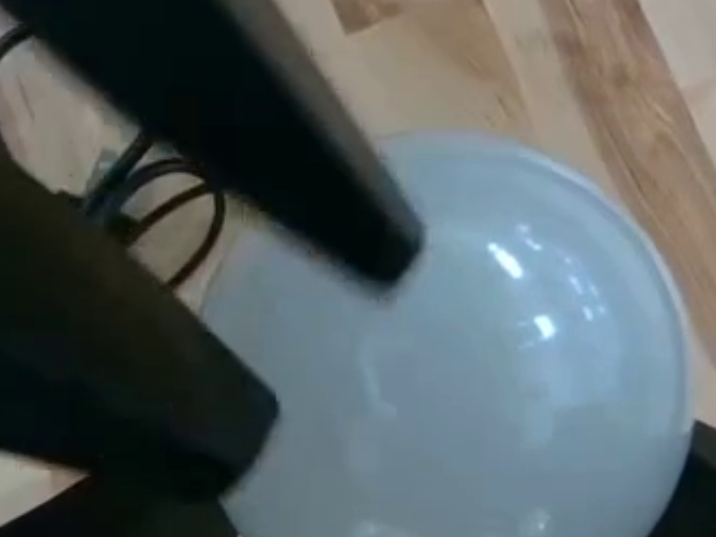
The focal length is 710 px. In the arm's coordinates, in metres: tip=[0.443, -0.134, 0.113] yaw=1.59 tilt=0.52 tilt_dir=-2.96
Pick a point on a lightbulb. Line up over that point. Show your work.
Lightbulb: pixel (453, 490)
Spot straight below the gripper: (444, 422)
Offset right in the picture ≈ 0.001 m
Offset up in the picture ≈ -0.006 m
Picture right, in the arm's axes = (cos(yaw), sin(yaw)) = (cos(1.59), sin(1.59)) = (-0.019, 1.000)
Picture up, in the arm's axes = (-sin(yaw), cos(yaw)) = (-1.000, -0.019)
Move = offset right × picture right + offset up × picture up = 0.001 × (-0.019, 1.000) + (-0.006) × (-1.000, -0.019) = (0.006, 0.001) m
Goal = tip + move = (0.443, -0.134) + (0.006, 0.001) = (0.449, -0.133) m
Length of the move = √(0.006² + 0.001²) = 0.006 m
Lined up already (within 0.02 m)? 0.006 < 0.02, so yes
